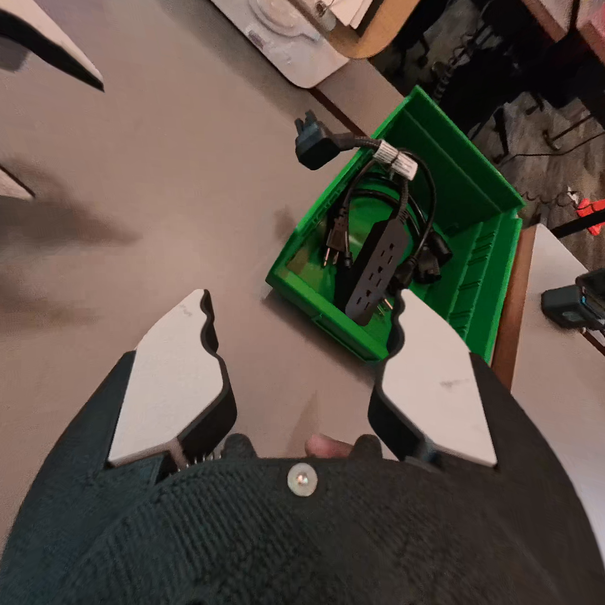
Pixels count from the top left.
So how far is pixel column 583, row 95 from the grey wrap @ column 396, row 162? 1.586 m or so.
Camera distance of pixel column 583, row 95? I'd estimate 1.094 m.
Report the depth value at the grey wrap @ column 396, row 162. About 0.254 m from the camera.
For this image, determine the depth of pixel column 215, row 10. It's 0.347 m away.
